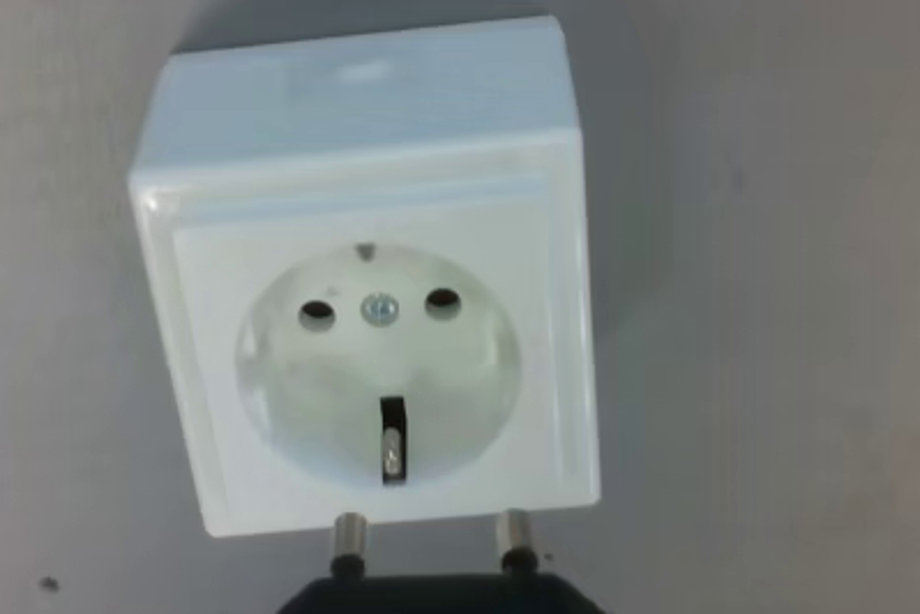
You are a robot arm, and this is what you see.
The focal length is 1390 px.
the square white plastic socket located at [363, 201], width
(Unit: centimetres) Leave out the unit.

5.9

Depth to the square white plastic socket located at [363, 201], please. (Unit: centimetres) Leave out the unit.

18.2

